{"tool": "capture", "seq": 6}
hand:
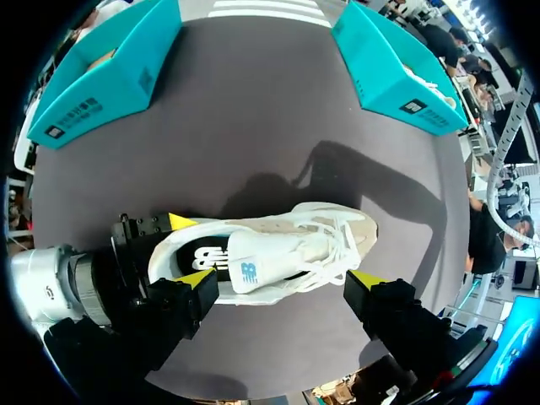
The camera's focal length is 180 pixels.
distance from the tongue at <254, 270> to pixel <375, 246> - 10 inches
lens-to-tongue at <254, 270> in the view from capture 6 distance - 6 inches
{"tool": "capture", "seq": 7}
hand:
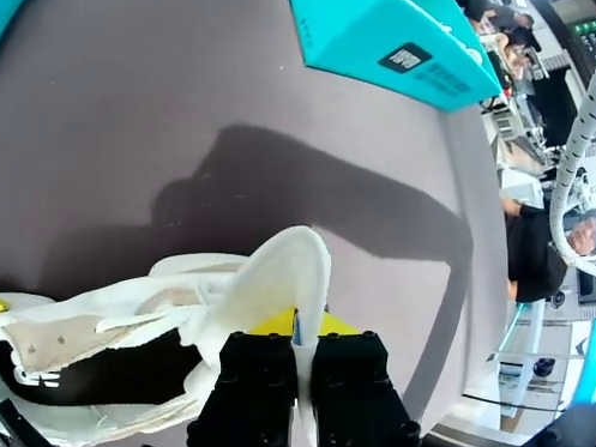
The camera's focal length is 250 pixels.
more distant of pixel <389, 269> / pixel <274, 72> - pixel <389, 269>
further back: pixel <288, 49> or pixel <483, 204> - pixel <483, 204>
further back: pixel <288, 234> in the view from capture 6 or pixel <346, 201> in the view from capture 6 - pixel <346, 201> in the view from capture 6
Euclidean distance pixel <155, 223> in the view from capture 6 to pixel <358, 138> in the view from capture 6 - 14 inches
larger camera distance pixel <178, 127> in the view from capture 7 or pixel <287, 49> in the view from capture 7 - pixel <287, 49> in the view from capture 7
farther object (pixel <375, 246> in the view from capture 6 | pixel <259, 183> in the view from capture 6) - pixel <375, 246> in the view from capture 6
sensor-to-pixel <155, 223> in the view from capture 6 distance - 6 inches
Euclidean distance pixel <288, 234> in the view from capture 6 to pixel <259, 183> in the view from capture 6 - 4 inches
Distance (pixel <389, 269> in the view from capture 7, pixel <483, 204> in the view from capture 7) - 16 inches
